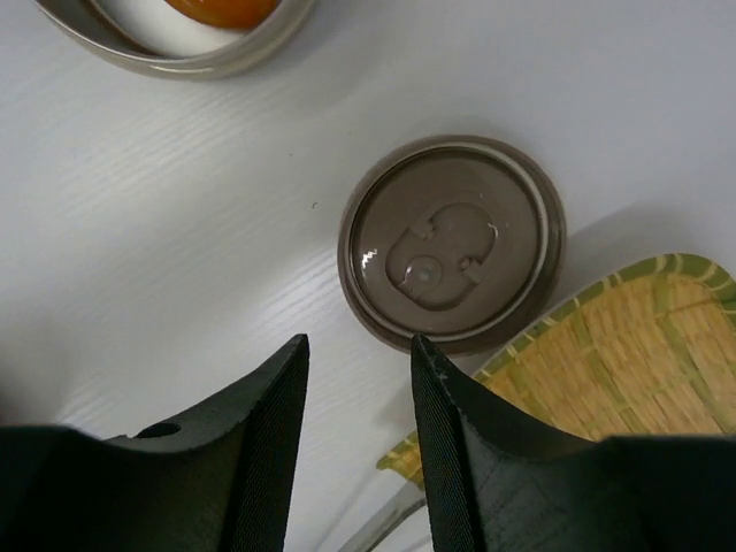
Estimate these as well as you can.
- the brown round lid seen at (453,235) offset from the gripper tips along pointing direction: 0.089 meters
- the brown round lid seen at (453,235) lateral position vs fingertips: 0.049 meters right
